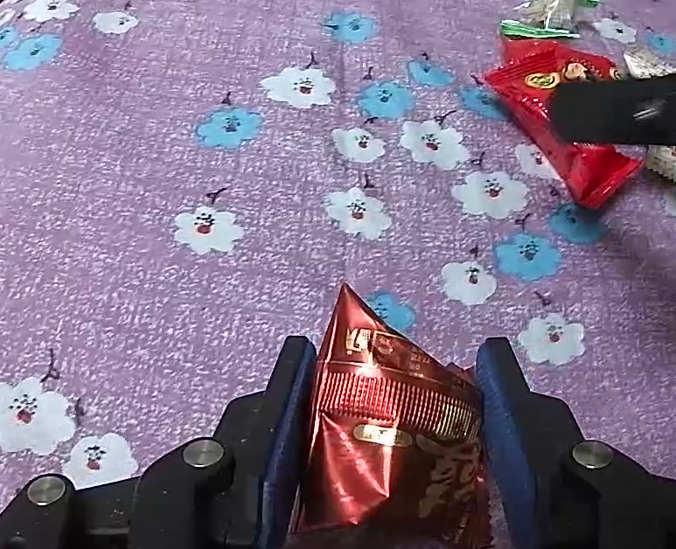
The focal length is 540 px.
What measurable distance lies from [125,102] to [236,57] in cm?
5.0

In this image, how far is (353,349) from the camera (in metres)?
0.109

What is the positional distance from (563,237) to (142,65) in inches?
6.92

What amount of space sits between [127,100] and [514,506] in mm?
185

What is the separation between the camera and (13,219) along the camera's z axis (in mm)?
155

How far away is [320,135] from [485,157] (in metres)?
0.061

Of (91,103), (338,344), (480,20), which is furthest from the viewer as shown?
(480,20)

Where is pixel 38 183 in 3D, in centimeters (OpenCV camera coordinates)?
(-10.4, -2.8, 16.3)

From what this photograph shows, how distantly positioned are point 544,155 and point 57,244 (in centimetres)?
17.6

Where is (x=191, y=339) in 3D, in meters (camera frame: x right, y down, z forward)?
(-0.041, 0.019, 0.146)

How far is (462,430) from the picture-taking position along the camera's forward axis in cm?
10.3

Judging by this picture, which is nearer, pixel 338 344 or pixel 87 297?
pixel 338 344

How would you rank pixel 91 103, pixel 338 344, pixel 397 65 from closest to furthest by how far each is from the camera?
pixel 338 344 < pixel 91 103 < pixel 397 65

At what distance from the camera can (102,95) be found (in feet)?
0.609

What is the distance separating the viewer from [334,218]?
0.560 feet

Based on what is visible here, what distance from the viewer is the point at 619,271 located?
168mm

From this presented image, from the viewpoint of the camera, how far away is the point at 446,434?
0.101 meters

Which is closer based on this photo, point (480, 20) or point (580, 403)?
point (580, 403)

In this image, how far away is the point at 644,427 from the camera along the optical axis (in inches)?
5.50

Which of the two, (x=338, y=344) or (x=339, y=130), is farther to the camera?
(x=339, y=130)

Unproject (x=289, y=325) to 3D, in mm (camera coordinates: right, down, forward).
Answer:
(-14, 14, 150)

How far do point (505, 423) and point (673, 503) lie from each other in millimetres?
34

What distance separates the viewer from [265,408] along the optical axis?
0.097 metres
